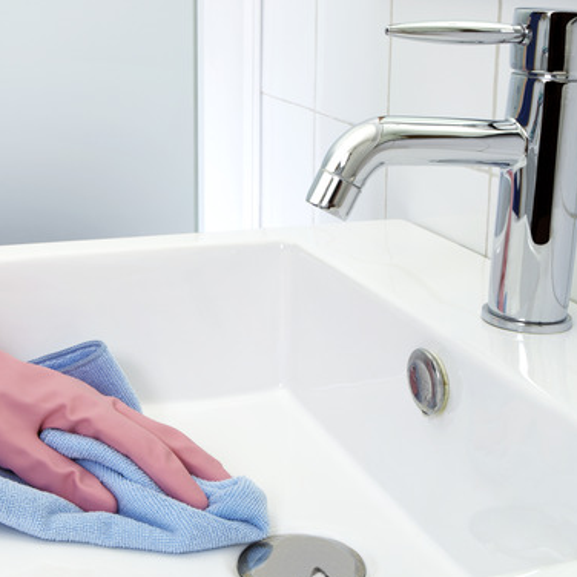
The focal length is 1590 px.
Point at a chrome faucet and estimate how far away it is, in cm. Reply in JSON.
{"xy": [504, 148], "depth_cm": 79.6}
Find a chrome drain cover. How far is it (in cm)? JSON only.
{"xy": [301, 567], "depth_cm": 81.3}
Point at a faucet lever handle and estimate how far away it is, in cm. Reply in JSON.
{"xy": [530, 37], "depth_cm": 78.2}
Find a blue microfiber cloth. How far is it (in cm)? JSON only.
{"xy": [97, 458], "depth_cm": 82.0}
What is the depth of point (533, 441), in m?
0.759
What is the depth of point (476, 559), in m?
0.804
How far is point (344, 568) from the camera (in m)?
0.812
